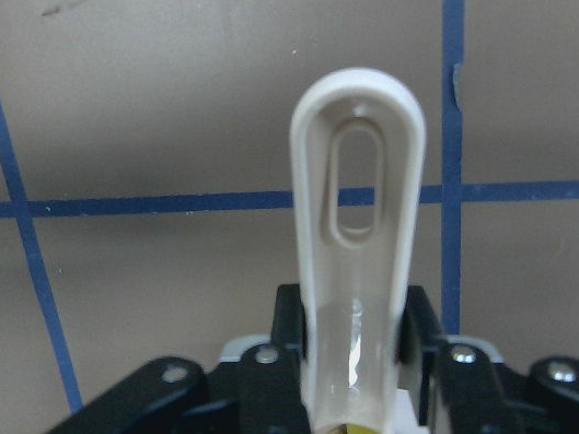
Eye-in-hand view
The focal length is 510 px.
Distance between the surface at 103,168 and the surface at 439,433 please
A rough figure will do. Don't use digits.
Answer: two hundred thirty-eight millimetres
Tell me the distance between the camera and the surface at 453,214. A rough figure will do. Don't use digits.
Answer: two hundred sixty-one millimetres
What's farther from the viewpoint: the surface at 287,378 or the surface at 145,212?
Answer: the surface at 145,212
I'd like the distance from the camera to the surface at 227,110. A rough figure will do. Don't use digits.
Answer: two hundred sixty-three millimetres
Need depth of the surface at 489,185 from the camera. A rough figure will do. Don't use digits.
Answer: two hundred fifty-three millimetres
